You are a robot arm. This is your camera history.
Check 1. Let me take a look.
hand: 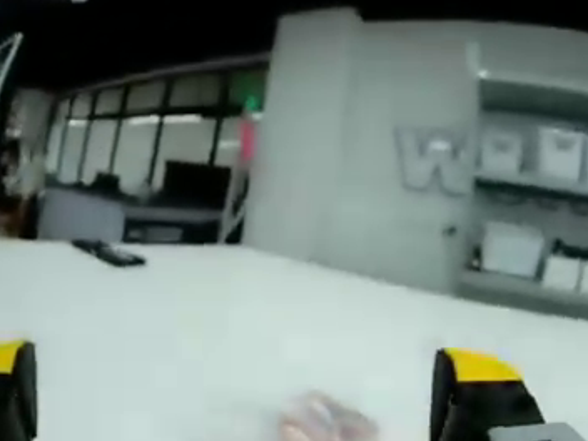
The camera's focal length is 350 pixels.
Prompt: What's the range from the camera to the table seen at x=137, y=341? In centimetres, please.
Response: about 32.7 centimeters

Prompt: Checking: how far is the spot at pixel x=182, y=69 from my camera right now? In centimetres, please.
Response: about 373.2 centimeters

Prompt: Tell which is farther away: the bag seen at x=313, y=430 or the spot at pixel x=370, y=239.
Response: the spot at pixel x=370, y=239

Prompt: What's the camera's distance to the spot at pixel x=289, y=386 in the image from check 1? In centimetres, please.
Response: about 31.1 centimeters

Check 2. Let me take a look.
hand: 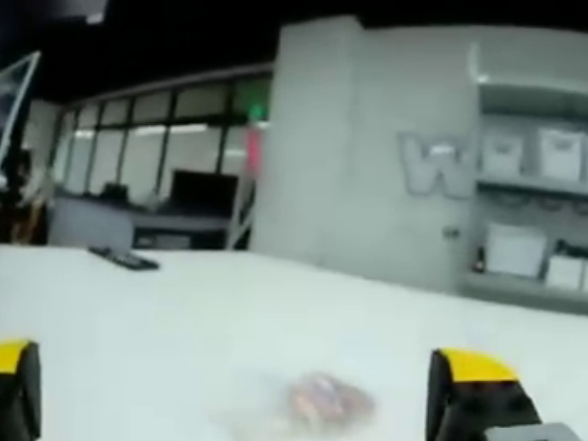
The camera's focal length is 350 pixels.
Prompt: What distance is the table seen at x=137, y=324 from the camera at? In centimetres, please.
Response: about 38.4 centimeters

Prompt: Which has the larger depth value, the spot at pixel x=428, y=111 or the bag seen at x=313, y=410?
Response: the spot at pixel x=428, y=111

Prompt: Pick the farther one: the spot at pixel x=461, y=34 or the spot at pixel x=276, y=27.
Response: the spot at pixel x=276, y=27

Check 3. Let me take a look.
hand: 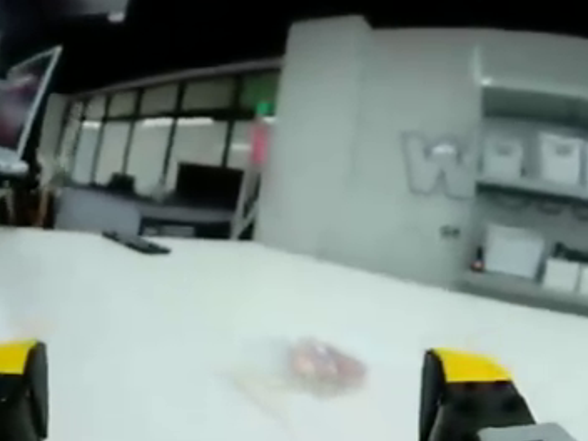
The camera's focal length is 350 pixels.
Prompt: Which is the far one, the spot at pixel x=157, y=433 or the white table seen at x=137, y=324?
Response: the white table seen at x=137, y=324

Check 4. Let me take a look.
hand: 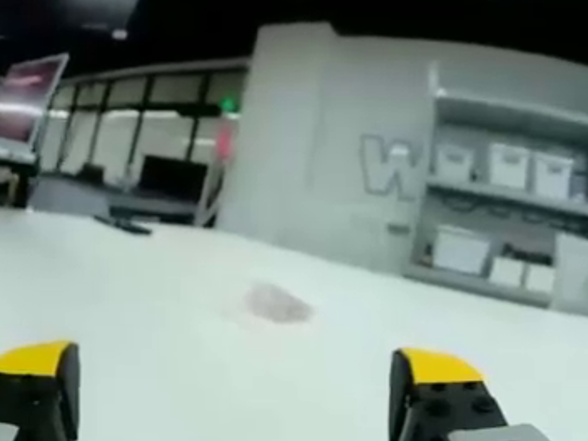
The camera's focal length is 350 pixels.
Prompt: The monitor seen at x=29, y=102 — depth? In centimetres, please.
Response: about 62.2 centimeters

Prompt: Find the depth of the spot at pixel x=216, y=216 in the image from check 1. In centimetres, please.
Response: about 279.2 centimeters

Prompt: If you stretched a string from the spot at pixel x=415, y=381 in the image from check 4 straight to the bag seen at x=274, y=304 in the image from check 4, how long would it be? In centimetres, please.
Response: about 41.4 centimeters

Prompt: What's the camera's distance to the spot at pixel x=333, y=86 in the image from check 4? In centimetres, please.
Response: about 296.8 centimeters

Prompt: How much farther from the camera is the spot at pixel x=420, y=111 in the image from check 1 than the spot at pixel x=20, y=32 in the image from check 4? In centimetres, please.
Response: 192.2 centimeters

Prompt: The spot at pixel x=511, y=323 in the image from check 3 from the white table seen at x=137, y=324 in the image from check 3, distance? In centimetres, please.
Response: about 69.9 centimeters

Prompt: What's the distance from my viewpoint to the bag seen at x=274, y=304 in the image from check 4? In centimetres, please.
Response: about 49.6 centimeters

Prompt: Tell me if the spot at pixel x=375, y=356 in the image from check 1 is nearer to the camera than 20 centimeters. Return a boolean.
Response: false

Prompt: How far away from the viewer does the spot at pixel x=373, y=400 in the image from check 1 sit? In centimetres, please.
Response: about 30.5 centimeters

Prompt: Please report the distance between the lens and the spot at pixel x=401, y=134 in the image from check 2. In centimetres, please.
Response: about 260.8 centimeters

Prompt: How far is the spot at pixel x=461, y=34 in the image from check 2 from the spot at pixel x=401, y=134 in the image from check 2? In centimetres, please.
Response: about 103.9 centimeters

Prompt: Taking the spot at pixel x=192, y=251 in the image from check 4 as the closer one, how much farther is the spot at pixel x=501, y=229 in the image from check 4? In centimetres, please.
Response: about 165.0 centimeters

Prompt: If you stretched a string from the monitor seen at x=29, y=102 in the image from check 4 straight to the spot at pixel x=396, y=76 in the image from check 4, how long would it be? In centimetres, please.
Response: about 283.4 centimeters

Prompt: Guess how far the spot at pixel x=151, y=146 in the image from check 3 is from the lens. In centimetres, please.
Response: about 438.6 centimeters

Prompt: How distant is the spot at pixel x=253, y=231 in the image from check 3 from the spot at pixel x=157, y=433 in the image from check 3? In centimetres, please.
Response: about 282.8 centimeters

